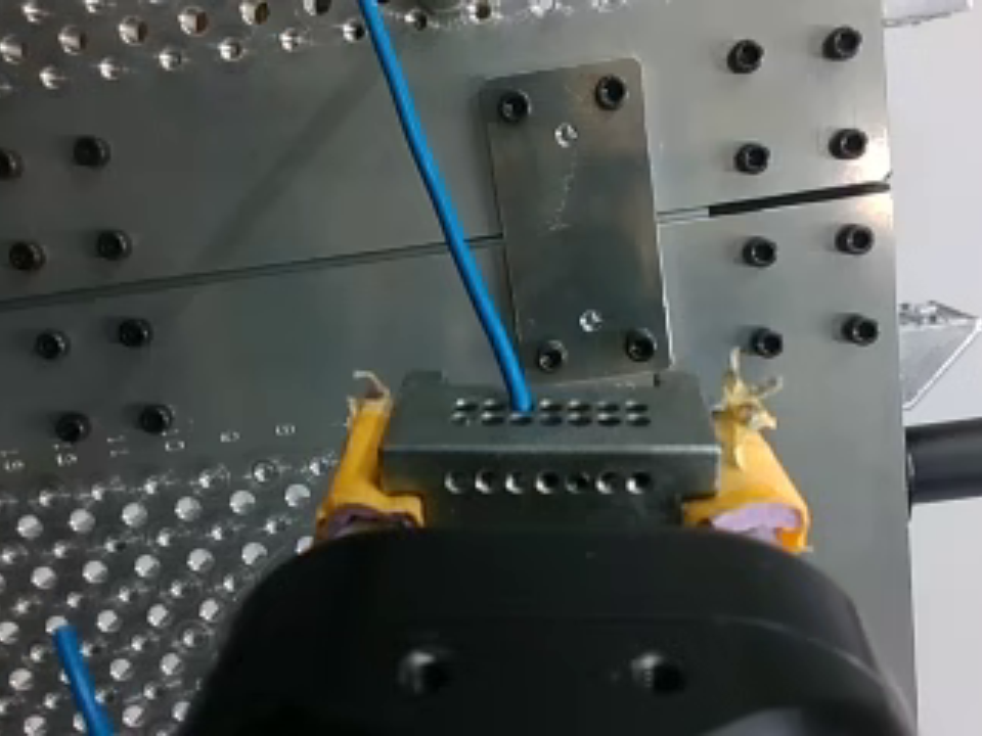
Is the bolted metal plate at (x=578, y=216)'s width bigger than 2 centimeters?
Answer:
yes
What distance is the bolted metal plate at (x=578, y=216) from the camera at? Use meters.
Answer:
Its depth is about 0.300 meters.
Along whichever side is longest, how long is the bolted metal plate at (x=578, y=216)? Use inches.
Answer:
Roughly 3.9 inches.
